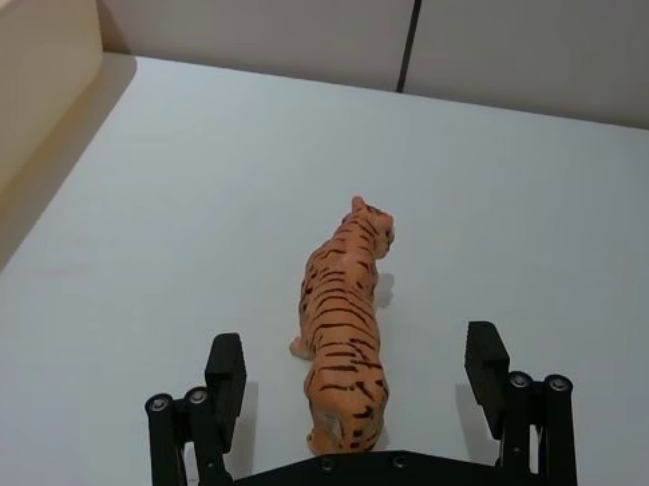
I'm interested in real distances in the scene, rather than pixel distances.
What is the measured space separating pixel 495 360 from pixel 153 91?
0.862 feet

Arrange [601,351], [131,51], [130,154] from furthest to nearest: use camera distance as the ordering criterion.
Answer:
[131,51]
[130,154]
[601,351]

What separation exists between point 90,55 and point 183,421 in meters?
0.231

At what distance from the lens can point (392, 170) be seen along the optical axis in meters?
0.305

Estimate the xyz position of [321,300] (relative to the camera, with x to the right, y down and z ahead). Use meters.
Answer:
(-0.001, 0.018, 0.163)

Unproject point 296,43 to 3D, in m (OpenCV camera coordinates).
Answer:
(-0.019, -0.133, 0.348)

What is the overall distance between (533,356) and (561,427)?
0.289 ft

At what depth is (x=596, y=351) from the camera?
22.9 centimetres

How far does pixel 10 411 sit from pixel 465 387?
0.167 metres

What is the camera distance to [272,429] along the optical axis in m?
0.189

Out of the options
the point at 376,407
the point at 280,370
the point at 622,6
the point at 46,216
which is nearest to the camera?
the point at 376,407

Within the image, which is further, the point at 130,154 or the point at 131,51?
the point at 131,51

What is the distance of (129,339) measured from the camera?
21.1 centimetres

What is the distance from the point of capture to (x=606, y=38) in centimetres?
32.5

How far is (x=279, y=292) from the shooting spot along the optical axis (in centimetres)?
23.5

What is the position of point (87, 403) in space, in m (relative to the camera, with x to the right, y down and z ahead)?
(-0.084, 0.057, 0.191)

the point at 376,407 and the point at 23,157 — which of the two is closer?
the point at 376,407

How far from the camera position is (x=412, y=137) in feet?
1.069

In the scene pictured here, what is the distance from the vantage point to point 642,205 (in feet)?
0.990

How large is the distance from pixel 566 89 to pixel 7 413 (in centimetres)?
36.1

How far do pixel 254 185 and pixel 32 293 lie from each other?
115mm

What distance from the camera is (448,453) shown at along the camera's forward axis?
0.621 feet

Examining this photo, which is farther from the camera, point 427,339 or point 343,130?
point 343,130
